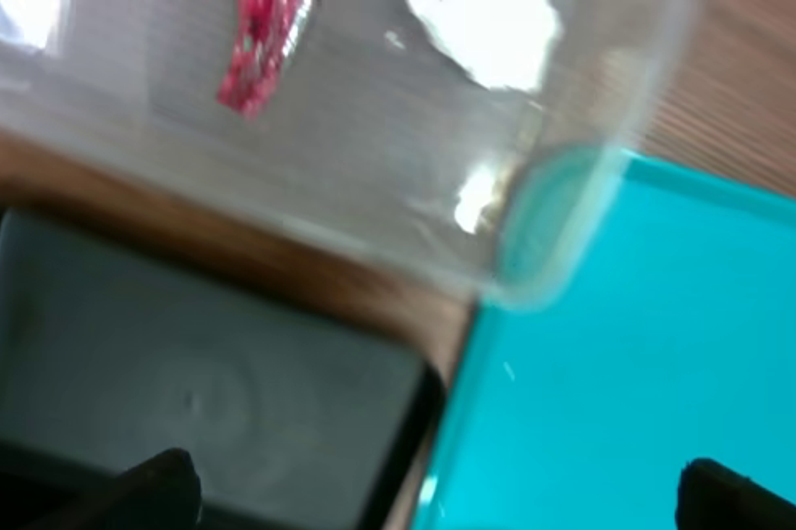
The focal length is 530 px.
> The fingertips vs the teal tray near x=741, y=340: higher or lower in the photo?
lower
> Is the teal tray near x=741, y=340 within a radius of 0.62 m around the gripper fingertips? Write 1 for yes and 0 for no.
1
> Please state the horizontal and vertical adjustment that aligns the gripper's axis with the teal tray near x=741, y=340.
0.197 m right, then 0.106 m down
